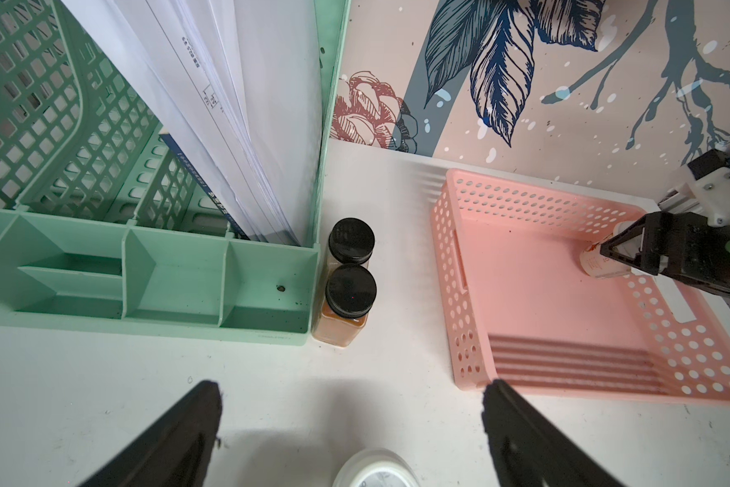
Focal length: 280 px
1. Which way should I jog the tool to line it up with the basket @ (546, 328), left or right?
right
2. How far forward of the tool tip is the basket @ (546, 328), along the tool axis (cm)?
22 cm
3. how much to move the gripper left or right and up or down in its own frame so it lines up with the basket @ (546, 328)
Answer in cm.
26 cm to the right and 19 cm down
